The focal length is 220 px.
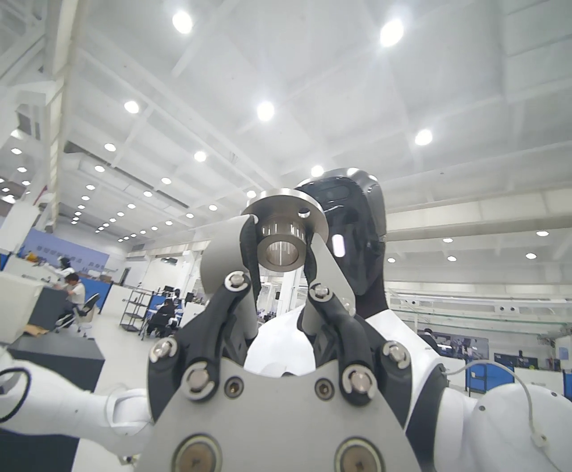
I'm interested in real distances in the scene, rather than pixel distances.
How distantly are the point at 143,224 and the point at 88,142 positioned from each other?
260.7 centimetres

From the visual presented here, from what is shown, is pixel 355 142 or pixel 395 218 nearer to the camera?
pixel 355 142

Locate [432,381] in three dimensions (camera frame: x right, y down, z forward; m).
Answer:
(0.185, 0.171, 0.243)

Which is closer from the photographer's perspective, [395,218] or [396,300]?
[395,218]

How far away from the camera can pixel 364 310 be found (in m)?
0.349

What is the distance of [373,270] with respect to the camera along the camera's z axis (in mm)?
356

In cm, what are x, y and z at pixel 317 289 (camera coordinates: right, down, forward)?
(1.7, 2.1, 9.0)

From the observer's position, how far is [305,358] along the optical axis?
278 millimetres

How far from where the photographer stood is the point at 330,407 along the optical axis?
0.181 feet

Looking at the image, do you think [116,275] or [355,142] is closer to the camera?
[355,142]

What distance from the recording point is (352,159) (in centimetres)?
341.2

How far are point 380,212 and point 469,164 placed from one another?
377.6 cm

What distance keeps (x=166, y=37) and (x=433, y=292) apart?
6.755 metres

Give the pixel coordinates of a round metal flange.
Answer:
[287, 203]

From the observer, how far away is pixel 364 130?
2932 mm

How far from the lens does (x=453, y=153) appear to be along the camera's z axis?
287.9 cm

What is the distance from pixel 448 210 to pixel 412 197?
621 millimetres

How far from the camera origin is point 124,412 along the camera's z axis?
1.409 feet
